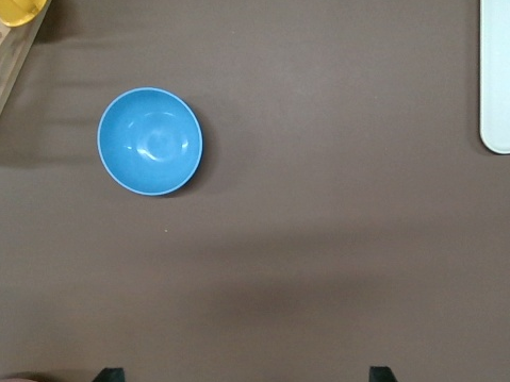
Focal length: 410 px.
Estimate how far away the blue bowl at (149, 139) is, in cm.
52.0
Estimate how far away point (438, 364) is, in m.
0.613
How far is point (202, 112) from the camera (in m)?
0.562
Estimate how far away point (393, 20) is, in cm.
53.4
